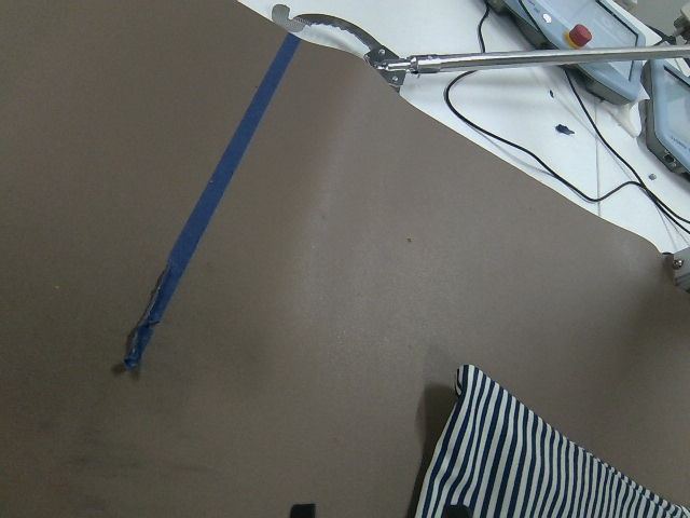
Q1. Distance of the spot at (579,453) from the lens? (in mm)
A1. Estimated at 302 mm.

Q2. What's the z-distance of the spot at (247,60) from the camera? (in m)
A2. Roughly 0.325 m from the viewpoint.

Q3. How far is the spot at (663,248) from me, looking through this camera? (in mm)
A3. Depth: 644 mm.

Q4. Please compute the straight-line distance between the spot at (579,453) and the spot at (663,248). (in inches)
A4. 17.9 in or so.

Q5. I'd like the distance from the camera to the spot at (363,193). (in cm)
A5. That's 32.1 cm.

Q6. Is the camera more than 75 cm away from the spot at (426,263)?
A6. no

